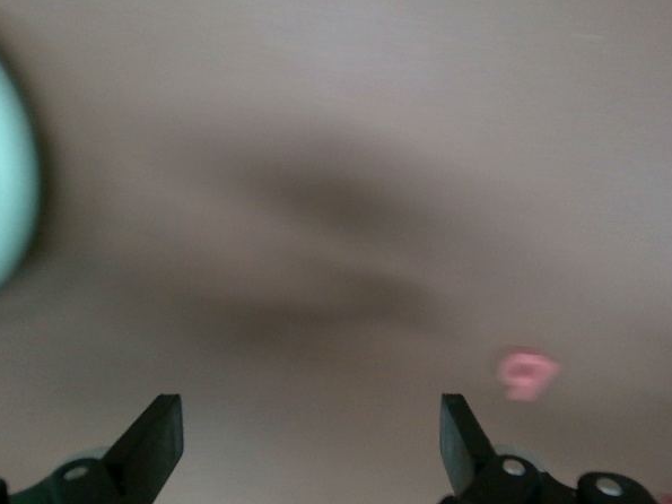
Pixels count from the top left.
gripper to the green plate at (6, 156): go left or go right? Left
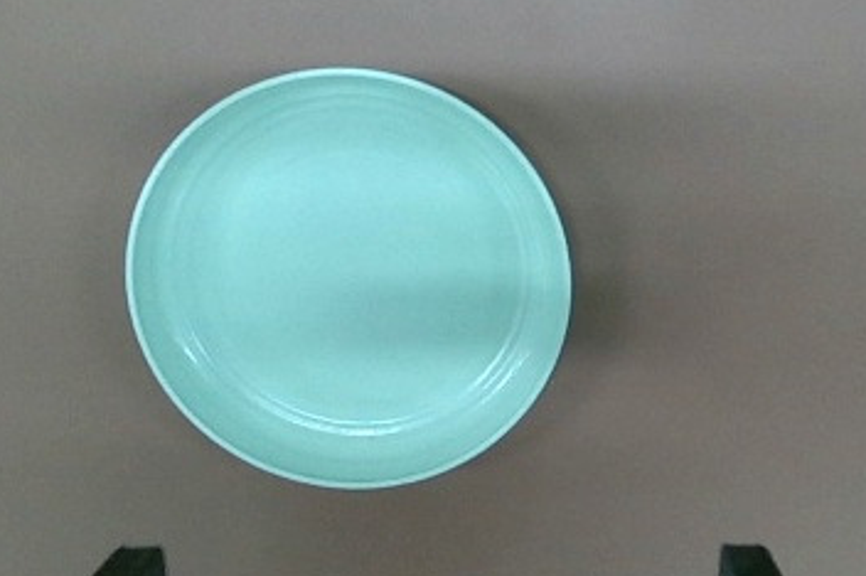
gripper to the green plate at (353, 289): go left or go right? Left
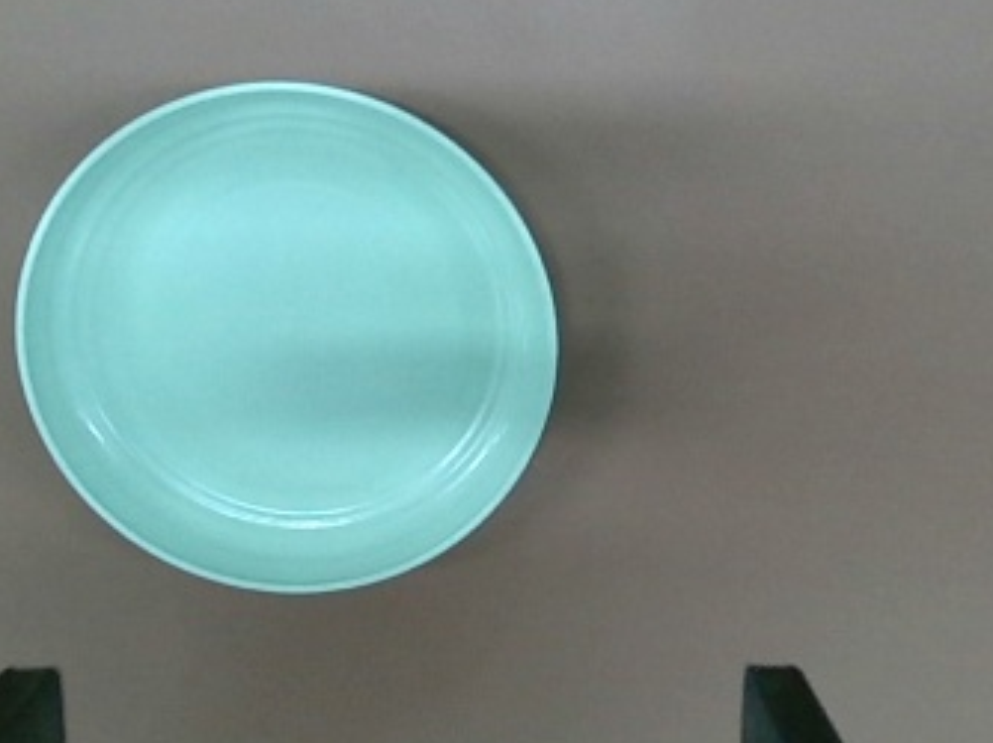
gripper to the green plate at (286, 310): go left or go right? Left
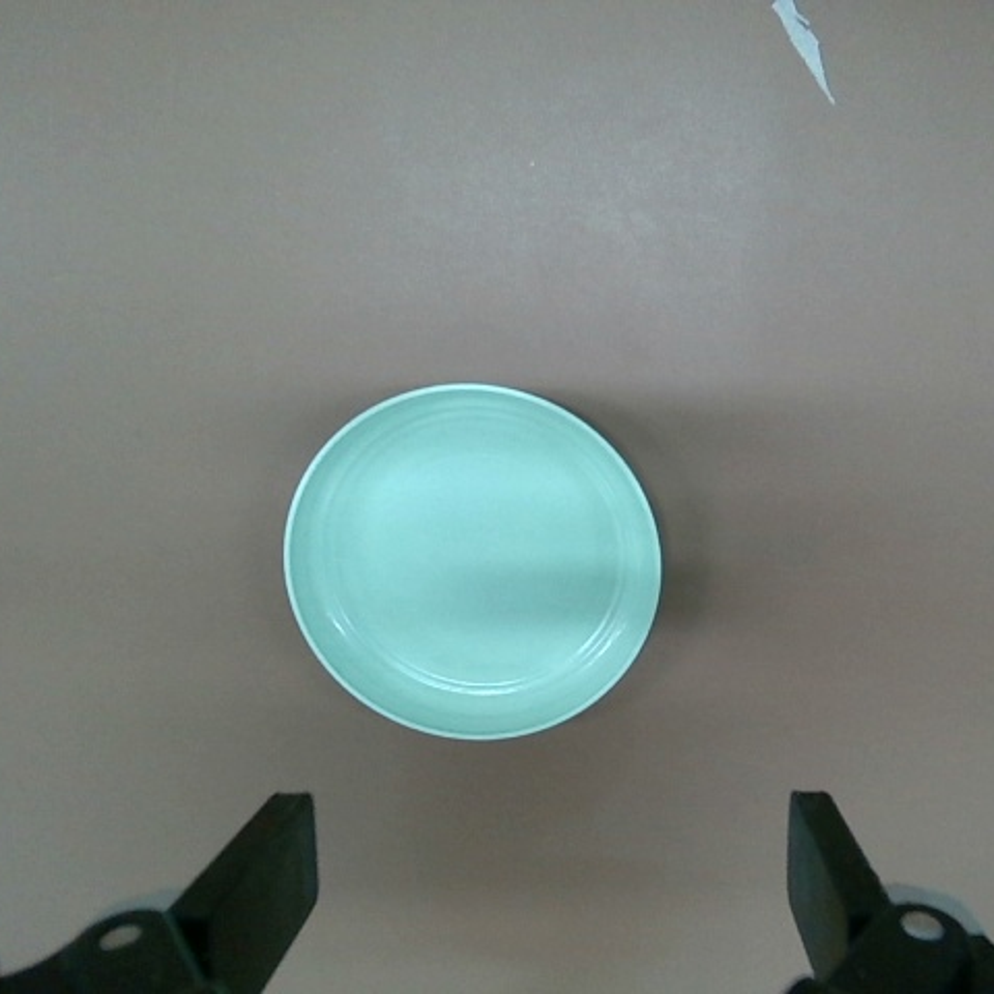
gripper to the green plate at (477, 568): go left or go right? Left
